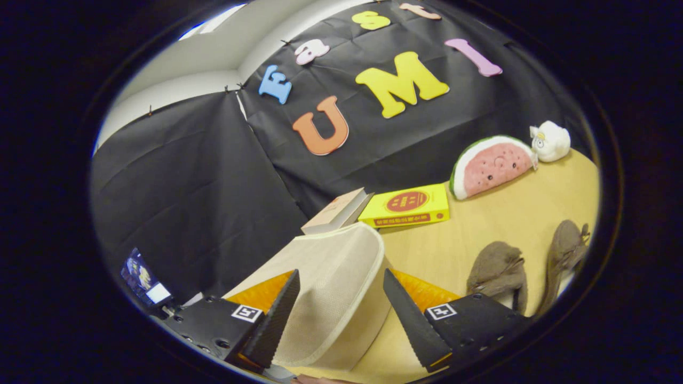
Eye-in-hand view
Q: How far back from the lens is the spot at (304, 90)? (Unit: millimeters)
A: Approximately 808 mm.
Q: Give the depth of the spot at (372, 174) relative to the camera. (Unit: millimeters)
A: I'd estimate 826 mm.
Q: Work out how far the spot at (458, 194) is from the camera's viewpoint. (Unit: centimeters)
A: It's roughly 41.7 cm from the lens.
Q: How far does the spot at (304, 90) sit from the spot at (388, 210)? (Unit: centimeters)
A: Looks like 89.8 cm.
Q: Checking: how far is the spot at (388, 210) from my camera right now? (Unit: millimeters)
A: The depth is 478 mm.
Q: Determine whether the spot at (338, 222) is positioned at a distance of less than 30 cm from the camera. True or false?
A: False.
